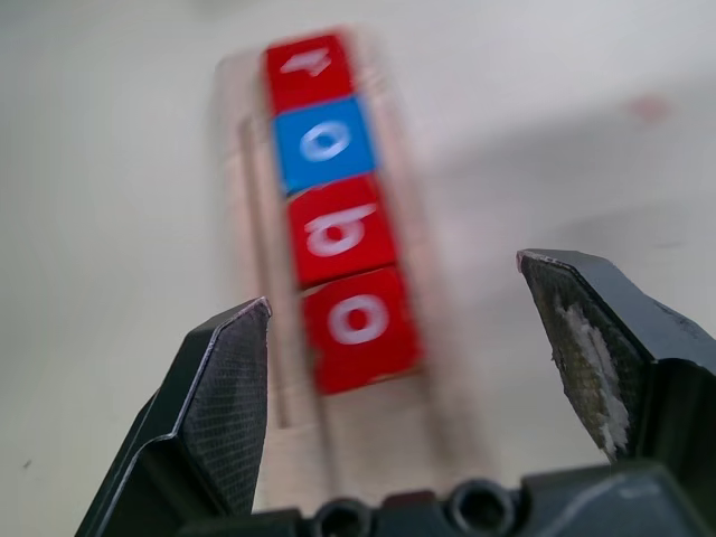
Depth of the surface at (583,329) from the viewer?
7.6 cm

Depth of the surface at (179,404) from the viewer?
6.5 cm

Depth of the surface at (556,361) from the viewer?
9.3 cm

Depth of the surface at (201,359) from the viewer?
7.2 cm

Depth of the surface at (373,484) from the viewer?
12.4 cm

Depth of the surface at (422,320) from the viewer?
13.9 cm

